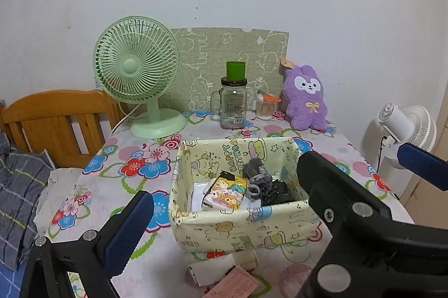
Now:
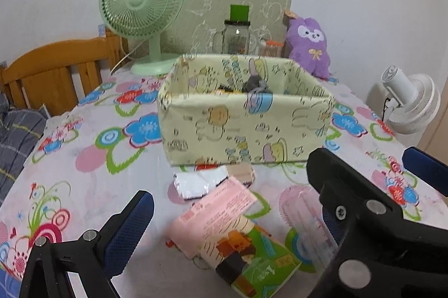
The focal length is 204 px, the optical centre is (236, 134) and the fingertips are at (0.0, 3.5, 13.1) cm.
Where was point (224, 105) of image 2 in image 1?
[229, 221]
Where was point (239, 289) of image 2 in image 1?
out of view
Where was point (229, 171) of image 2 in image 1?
[235, 260]
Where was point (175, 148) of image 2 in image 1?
[187, 244]
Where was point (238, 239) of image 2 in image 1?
out of view
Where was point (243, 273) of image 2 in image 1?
out of view
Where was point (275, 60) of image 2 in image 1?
[274, 139]
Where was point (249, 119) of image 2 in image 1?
[251, 225]
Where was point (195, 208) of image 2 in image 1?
[210, 294]
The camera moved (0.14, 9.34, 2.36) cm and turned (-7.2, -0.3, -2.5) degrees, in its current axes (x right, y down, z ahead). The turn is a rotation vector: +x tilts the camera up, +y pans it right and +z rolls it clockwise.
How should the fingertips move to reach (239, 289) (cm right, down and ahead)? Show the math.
In image 1: out of view, so can't triangulate
Depth by eye ≈ 11.7 cm
Right of the camera ≈ 0.2 cm
Down from the camera ≈ 11.3 cm
Offset = (right, down, depth) − fingertips = (0.2, 11.3, 11.7) − (0.0, 3.5, 13.1) = (0.2, 7.8, -1.4) cm
Would closing now pinch that exact spot? no
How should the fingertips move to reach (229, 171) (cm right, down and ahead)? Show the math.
In image 1: (235, 260)
Lens distortion: too large to triangulate
Depth by eye ≈ 22.6 cm
Right of the camera = (x − centre x) × depth / focal length = (229 − 236) × 22.6 / 204 = -0.8 cm
Down from the camera = (y − centre y) × depth / focal length = (171 − 134) × 22.6 / 204 = 4.1 cm
Offset = (right, down, depth) − fingertips = (-0.8, 4.1, 22.6) − (0.0, 3.5, 13.1) = (-0.8, 0.6, 9.5) cm
Would closing now pinch that exact spot? no
